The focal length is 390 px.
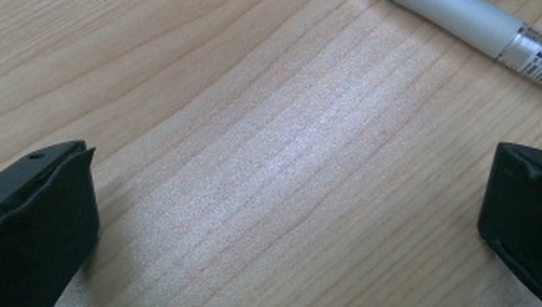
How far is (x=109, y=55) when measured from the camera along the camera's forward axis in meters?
0.117

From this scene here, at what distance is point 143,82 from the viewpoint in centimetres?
11.3

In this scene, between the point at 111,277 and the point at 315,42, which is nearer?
the point at 111,277

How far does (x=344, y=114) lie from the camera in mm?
111

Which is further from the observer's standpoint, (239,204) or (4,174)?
(239,204)

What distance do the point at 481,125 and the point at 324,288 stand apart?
6.4 centimetres

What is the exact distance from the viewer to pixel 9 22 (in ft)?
0.396

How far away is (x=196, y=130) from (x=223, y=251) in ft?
0.111

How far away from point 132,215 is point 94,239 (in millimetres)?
10

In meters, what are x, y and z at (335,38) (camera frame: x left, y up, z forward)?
(-0.020, 0.035, 0.121)

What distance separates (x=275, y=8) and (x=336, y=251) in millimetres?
77

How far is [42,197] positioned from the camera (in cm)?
6.7

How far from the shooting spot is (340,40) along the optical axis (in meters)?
0.121

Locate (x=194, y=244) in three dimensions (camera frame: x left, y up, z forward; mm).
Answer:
(19, -22, 95)

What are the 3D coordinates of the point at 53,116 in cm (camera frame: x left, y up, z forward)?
(6.1, 1.0, 10.8)

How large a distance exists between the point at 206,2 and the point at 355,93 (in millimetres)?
55

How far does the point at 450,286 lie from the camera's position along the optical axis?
0.093 m

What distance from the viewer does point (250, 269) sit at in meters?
0.093

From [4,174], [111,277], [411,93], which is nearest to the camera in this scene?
[4,174]

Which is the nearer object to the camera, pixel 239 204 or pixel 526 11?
pixel 239 204

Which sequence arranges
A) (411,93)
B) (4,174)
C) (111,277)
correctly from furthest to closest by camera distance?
1. (411,93)
2. (111,277)
3. (4,174)

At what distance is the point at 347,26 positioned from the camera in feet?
0.403

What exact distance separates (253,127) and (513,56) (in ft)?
0.252
